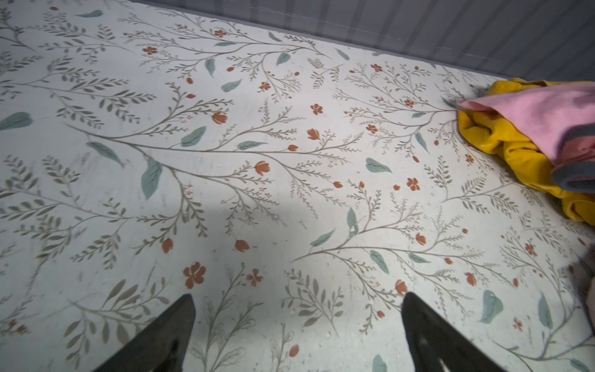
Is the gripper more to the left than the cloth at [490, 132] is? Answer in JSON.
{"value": true}
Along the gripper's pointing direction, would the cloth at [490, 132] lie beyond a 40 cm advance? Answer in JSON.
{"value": false}
